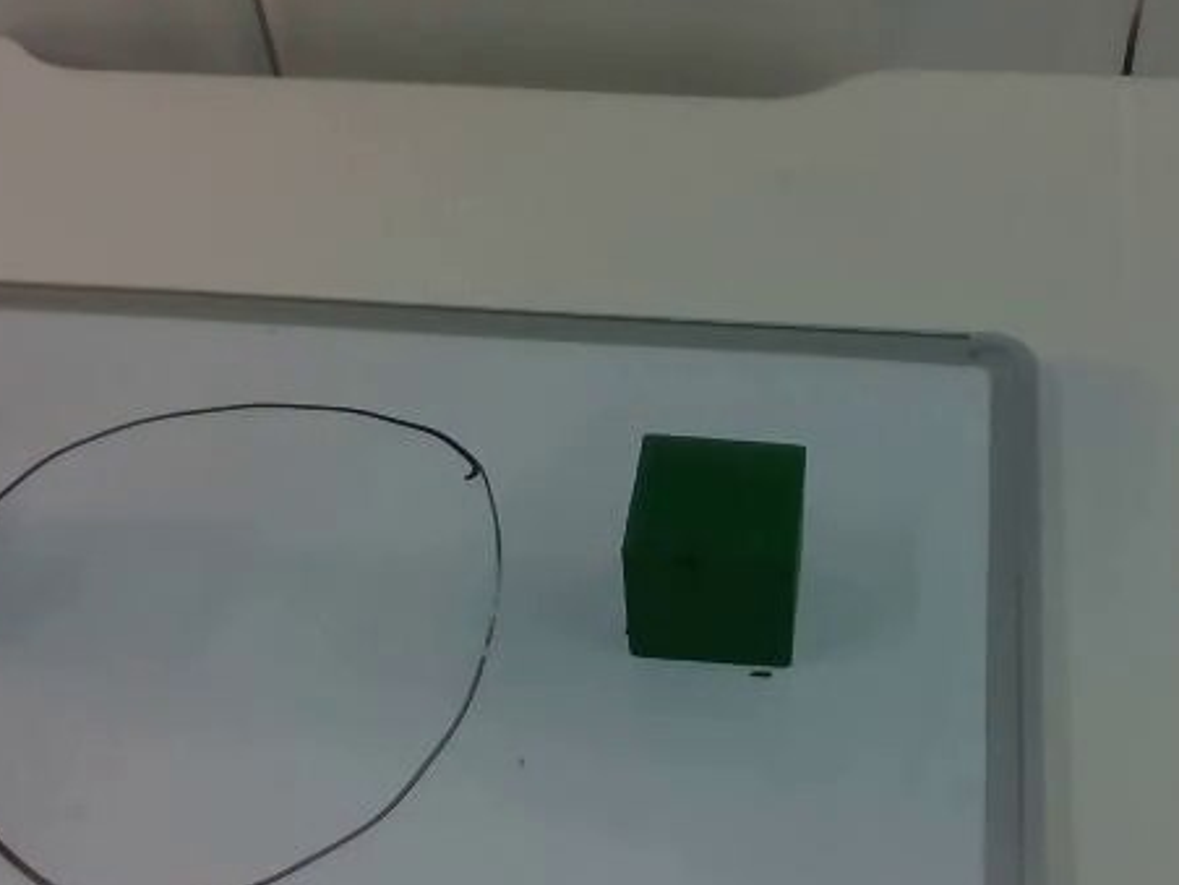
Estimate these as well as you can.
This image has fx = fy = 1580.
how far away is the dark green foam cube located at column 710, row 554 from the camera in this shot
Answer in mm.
~454 millimeters

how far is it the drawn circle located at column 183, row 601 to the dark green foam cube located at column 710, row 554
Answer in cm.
~17.9 centimeters

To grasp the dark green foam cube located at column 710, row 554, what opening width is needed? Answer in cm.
~5.0 centimeters

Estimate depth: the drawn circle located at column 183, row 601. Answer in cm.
~50.9 centimeters

